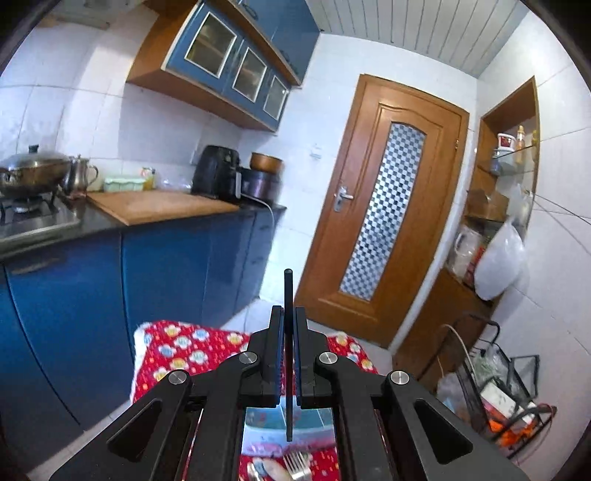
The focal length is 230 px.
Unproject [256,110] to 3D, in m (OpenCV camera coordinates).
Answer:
(-0.208, -0.874, 1.192)

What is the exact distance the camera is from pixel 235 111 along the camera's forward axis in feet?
3.694

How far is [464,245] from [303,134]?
4.340ft

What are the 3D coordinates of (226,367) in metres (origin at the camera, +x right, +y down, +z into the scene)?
(-0.022, 0.039, 0.069)

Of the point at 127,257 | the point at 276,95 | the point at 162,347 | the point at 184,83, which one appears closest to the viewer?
the point at 162,347

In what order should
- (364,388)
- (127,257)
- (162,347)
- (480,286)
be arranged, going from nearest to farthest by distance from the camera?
(364,388)
(162,347)
(127,257)
(480,286)

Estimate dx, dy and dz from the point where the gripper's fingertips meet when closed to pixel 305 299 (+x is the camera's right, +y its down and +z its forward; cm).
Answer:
(11.8, 32.2, 162.0)

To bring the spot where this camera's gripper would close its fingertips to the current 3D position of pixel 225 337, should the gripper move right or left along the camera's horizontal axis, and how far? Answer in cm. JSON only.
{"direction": "left", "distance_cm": 16.5}

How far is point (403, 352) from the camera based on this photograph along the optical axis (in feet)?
4.483

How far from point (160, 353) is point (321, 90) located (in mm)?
1814

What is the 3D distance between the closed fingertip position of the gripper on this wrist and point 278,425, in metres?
0.284

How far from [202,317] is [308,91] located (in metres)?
1.712

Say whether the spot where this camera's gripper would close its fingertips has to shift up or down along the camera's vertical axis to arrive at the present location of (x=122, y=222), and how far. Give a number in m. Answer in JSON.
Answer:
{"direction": "up", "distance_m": 0.119}

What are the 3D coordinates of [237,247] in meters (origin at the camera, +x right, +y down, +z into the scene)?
(-0.296, -0.034, 1.247)

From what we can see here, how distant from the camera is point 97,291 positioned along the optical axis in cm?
47.7

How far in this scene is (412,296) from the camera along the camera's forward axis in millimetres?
1493

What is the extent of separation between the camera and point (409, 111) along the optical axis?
1216mm

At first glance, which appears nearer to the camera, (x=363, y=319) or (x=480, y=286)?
(x=480, y=286)

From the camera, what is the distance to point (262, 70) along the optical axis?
103.6 centimetres

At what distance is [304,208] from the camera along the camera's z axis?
1633 mm

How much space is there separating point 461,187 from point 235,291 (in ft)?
5.623

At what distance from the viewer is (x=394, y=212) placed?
143.2 cm

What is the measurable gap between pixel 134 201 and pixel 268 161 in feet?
3.120

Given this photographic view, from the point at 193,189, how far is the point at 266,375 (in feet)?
4.270

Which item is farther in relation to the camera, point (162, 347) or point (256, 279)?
point (256, 279)

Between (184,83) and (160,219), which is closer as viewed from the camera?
(160,219)

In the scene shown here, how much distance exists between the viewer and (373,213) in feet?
4.844
